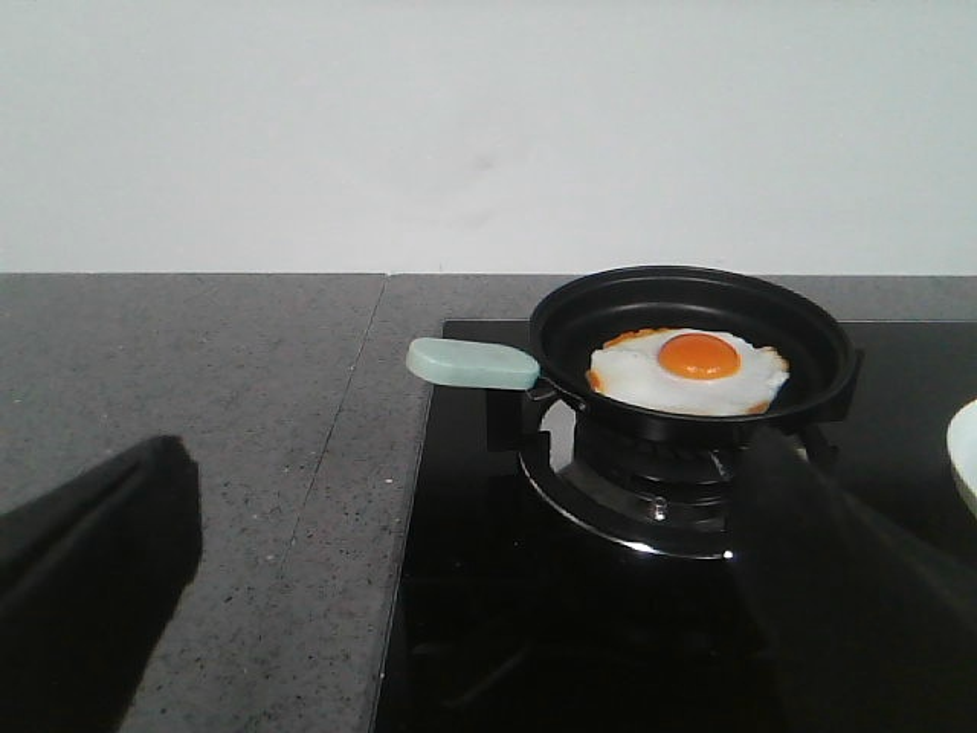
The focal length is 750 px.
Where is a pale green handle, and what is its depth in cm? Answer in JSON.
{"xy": [449, 362], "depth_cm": 32.3}
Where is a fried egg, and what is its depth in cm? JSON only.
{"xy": [669, 370], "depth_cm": 39.4}
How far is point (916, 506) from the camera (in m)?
0.407
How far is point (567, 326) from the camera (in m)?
0.442
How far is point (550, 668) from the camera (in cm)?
31.9
